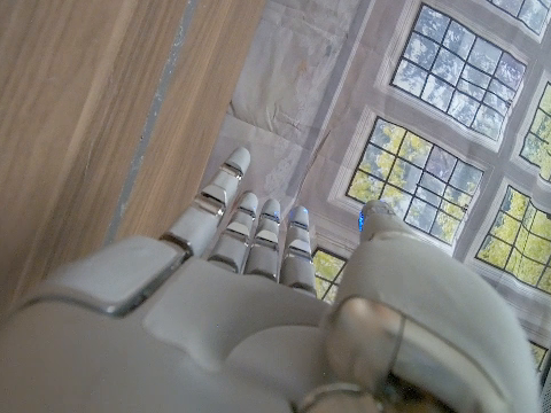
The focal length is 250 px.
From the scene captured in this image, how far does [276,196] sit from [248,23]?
0.298m

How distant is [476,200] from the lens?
0.557 meters

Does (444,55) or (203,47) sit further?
(444,55)

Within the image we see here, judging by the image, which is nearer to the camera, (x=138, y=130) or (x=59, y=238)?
(x=59, y=238)

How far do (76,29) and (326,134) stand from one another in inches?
17.23

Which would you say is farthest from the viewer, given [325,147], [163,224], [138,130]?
[325,147]

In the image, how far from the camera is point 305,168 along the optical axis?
53.1 centimetres

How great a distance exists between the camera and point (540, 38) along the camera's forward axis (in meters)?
0.560

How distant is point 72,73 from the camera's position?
0.167 m

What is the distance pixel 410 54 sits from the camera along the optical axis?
21.04 inches

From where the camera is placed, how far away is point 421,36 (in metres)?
0.535

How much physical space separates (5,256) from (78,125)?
90mm

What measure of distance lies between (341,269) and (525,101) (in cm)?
52.9

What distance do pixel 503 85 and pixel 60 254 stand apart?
800mm

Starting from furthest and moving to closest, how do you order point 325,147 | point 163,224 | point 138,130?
point 325,147 > point 163,224 > point 138,130

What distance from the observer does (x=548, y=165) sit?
606mm

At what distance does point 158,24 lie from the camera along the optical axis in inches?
9.17

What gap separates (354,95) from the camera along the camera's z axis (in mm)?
532

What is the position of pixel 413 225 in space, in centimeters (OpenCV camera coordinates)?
(29.7, 3.8, 54.3)

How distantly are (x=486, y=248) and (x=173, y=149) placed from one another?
669 millimetres

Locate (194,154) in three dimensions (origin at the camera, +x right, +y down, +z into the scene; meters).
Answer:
(-0.136, -0.080, 0.434)

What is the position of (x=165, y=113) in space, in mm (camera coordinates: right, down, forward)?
(-124, -98, 295)
